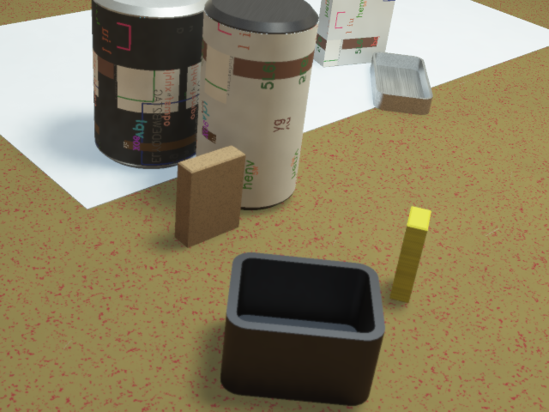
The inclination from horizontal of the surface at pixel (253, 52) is 90 deg.
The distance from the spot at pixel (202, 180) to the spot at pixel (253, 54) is 7.5 cm.
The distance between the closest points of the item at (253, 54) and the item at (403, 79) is 13.9 cm.
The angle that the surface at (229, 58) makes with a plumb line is 0 deg.
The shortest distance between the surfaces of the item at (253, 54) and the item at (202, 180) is 0.7 cm.
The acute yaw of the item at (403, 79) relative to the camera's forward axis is 0 deg.
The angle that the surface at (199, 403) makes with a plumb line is 90 deg.
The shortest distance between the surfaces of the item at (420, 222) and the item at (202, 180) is 9.8 cm.
